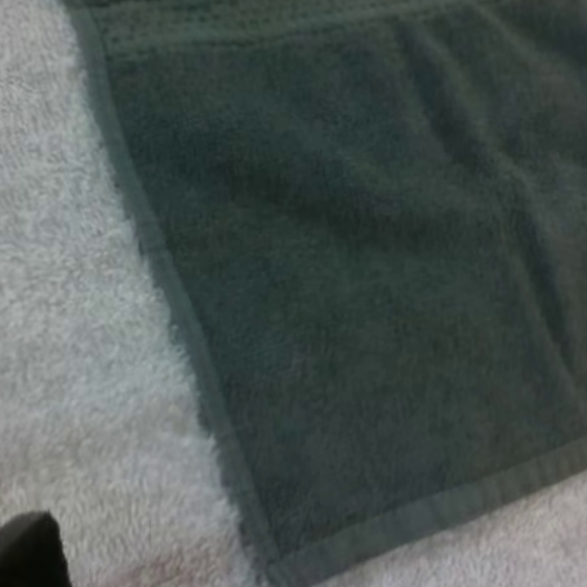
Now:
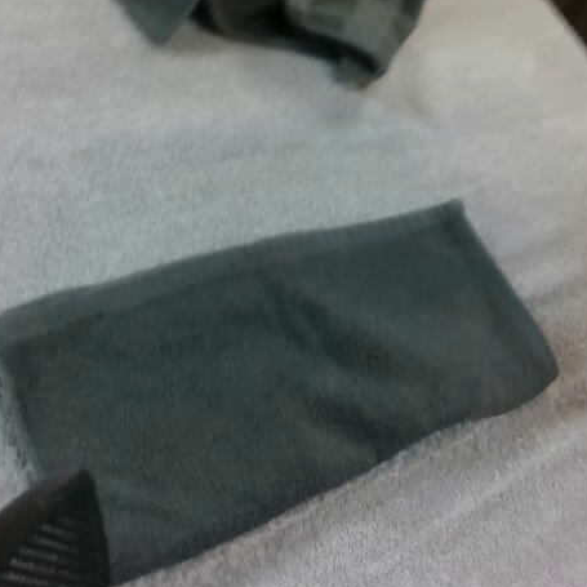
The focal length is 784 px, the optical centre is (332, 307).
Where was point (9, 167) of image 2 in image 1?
out of view
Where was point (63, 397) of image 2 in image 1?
[193, 158]
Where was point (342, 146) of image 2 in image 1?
out of view
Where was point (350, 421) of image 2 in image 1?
[516, 217]
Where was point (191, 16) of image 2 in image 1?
out of view
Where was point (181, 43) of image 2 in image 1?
out of view
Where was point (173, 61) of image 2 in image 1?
out of view
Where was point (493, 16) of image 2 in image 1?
out of view
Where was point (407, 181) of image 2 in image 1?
out of view
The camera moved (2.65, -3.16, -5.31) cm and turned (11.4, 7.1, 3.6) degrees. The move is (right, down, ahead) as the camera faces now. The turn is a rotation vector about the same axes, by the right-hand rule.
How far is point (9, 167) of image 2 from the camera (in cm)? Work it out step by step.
Same point in image 1: out of view, so can't triangulate
Depth ≈ 39.5 cm
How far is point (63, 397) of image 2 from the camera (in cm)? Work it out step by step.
Same point in image 1: (193, 158)
Lens distortion: small
With the camera's turn undone = (193, 158) rotated by (-11.4, -7.1, -3.6) degrees = (89, 326)
Shift in y = 326 − 397 = -71 px
Pixels from centre = 326 − 307 = 19 px
Depth = (focal length × move down − pixels from centre × move ahead) / shift = (784 × (-3.16) − 19 × (-5.31)) / (-71) = (-2477.44 − (-100.89)) / (-71) = -2376.55 / (-71) = 33.5 cm
